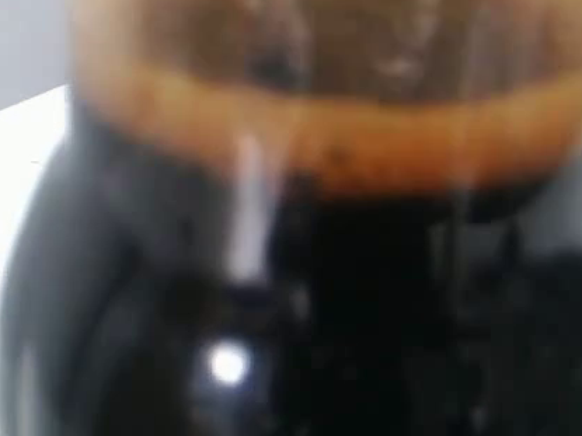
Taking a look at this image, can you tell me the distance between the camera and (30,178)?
387 millimetres

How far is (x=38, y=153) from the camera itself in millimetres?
409

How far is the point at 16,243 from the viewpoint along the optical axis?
342 millimetres

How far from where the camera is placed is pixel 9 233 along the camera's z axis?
34.9 centimetres
